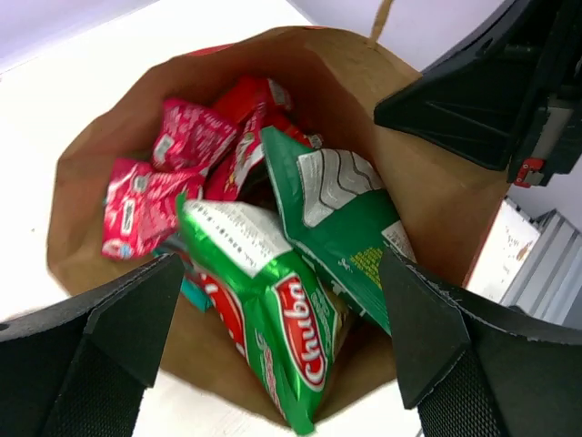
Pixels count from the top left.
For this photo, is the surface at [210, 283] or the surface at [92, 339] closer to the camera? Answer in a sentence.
Depth-wise, of the surface at [210, 283] and the surface at [92, 339], the nearer is the surface at [92, 339].
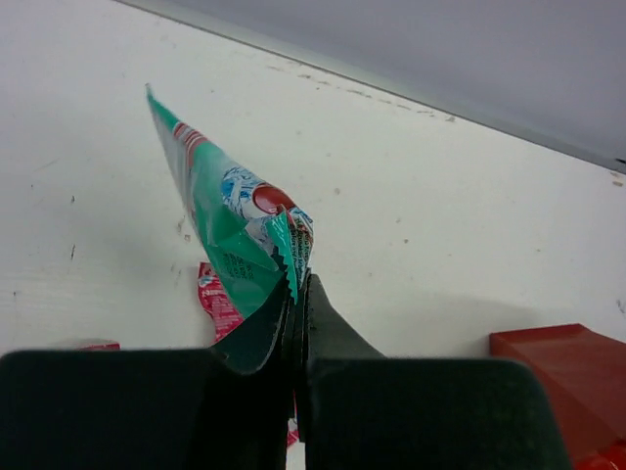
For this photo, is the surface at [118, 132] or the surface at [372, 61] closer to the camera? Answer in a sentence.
Depth-wise, of the surface at [118, 132] and the surface at [372, 61], the nearer is the surface at [118, 132].
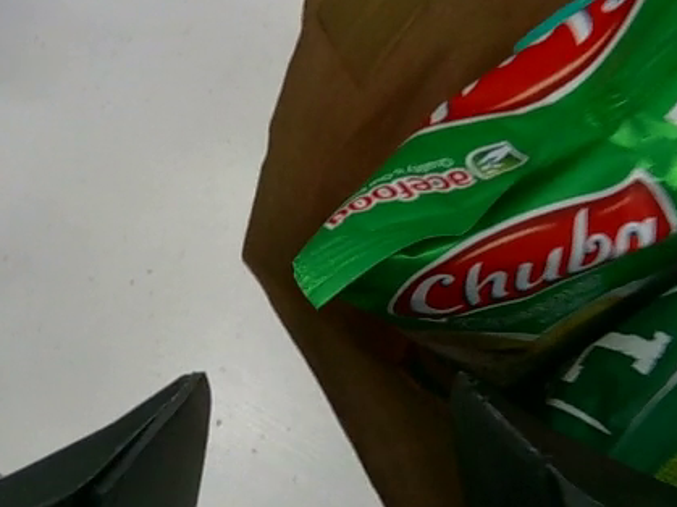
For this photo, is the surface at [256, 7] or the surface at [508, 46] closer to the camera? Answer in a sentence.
Depth-wise, of the surface at [256, 7] and the surface at [508, 46], the nearer is the surface at [508, 46].
